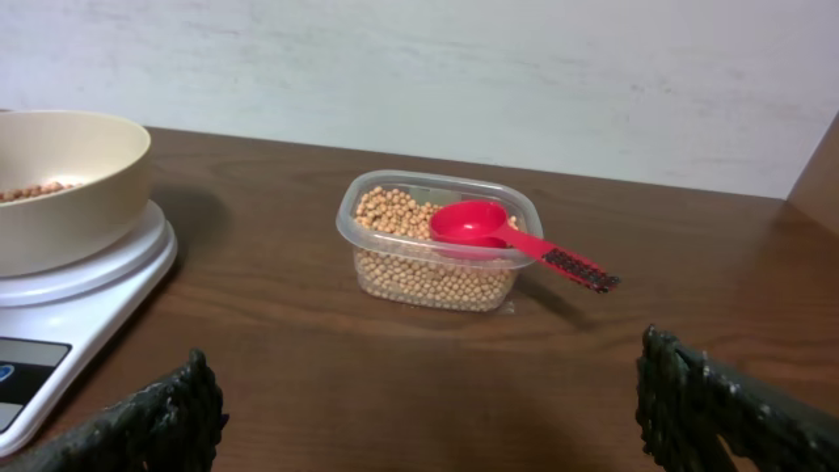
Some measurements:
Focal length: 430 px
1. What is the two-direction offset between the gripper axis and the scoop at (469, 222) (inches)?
1.6 inches right; 2.4 inches down.
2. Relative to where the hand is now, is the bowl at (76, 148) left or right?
Left.
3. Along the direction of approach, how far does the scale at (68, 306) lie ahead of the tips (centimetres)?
16.2 centimetres.
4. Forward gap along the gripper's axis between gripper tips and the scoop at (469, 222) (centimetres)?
24.2 centimetres.
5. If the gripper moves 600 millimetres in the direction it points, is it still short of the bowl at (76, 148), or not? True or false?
False.
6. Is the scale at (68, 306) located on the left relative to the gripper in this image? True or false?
True.
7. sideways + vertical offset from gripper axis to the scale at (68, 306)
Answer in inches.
9.1 inches left; 3.5 inches down.
